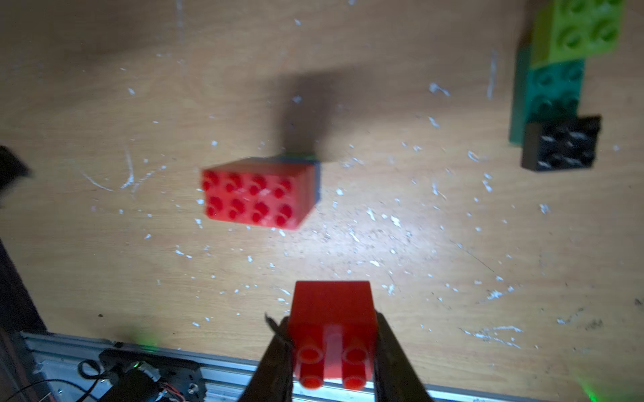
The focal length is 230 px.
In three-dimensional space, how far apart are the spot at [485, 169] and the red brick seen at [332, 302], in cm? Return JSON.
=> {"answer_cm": 17.9}
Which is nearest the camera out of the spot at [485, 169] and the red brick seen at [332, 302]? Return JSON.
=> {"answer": "red brick seen at [332, 302]"}
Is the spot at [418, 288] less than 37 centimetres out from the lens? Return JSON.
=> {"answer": true}
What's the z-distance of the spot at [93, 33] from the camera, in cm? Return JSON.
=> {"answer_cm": 23.7}
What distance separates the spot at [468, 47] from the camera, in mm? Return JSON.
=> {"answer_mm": 169}
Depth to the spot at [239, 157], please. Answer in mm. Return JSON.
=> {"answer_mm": 237}
